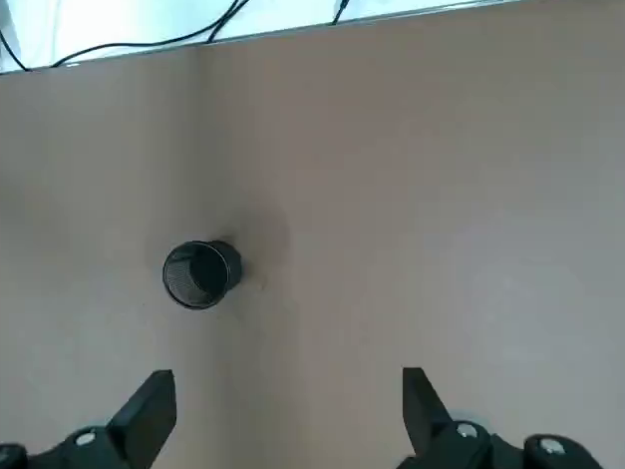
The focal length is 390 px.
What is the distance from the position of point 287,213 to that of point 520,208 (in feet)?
1.154

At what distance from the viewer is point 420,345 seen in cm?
58.7

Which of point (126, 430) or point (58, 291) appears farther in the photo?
point (58, 291)

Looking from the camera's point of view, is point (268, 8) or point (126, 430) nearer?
point (126, 430)

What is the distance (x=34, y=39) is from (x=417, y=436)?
772 mm

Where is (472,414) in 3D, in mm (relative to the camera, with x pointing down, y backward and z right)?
(276, -586, 246)

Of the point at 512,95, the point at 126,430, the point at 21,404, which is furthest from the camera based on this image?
the point at 21,404

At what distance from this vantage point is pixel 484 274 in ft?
1.907

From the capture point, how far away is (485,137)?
576 millimetres

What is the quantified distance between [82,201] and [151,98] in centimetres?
19.4

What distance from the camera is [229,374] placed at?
1.968 ft

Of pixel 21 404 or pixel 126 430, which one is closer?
pixel 126 430

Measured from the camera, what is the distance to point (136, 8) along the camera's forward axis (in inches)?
23.57

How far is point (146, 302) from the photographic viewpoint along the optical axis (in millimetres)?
603

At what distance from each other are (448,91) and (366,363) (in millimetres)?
431

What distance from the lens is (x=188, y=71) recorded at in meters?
0.593

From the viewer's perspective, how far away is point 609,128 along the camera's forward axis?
568 mm

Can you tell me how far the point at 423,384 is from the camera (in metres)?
0.122

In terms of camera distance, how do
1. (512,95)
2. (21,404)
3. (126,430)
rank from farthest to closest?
1. (21,404)
2. (512,95)
3. (126,430)

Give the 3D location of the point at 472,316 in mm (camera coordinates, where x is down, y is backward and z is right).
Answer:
(125, -583, 244)

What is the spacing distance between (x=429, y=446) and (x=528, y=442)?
23mm

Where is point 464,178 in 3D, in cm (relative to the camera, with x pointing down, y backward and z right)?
(-8.5, -57.9, 22.8)

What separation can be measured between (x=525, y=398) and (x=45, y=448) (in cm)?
75.7
